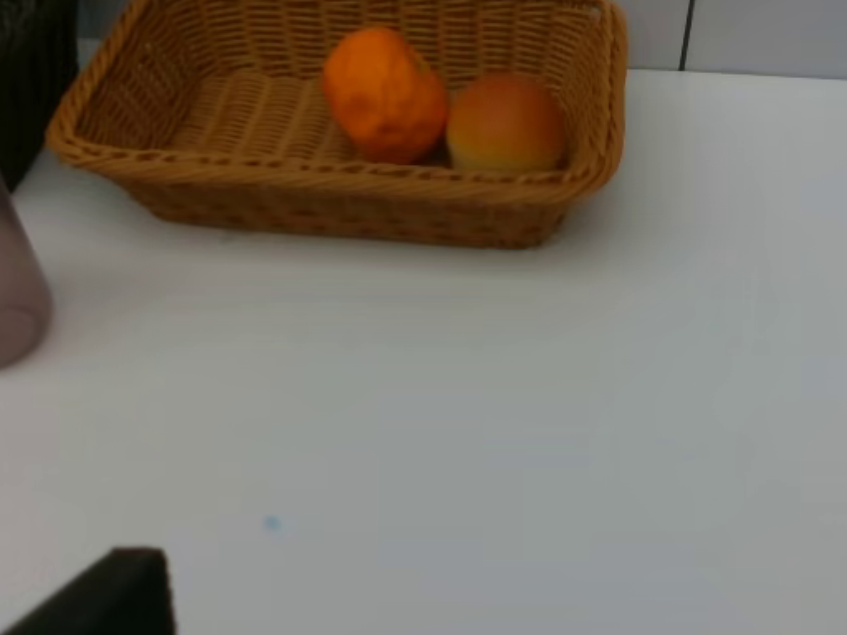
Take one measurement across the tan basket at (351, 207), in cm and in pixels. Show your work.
Real size ≈ 29.6 cm
Edges: (65, 94), (624, 122)
Apparent size = √((624 - 65)² + (122 - 94)²) = 560 px
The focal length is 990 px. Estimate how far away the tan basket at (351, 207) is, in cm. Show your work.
Depth = focal length · real size / apparent size = 990 · 29.6 / 560 = 52.3 cm
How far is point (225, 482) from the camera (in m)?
0.446
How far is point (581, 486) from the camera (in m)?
0.440
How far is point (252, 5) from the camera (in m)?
0.619
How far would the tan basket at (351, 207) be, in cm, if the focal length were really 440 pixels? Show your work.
Depth = focal length · real size / apparent size = 440 · 29.6 / 560 = 23.3 cm
